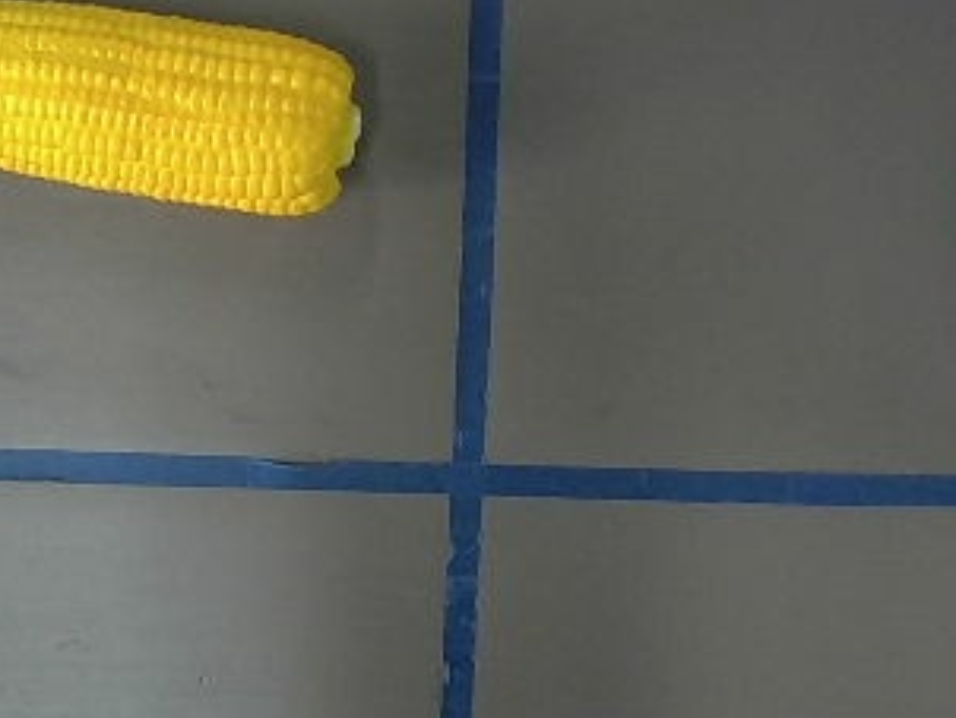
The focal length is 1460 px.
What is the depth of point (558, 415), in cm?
44.3
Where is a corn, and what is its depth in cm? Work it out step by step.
Location: (169, 109)
Edge pixels: (21, 173), (46, 1)
Size in the image = √((46 - 21)² + (173 - 1)²) = 174 px
True size ≈ 4.8 cm
Depth = focal length · true size / size in the image = 1460 · 4.8 / 174 = 40.3 cm
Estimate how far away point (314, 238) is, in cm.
44.0
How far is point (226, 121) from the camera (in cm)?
39.1
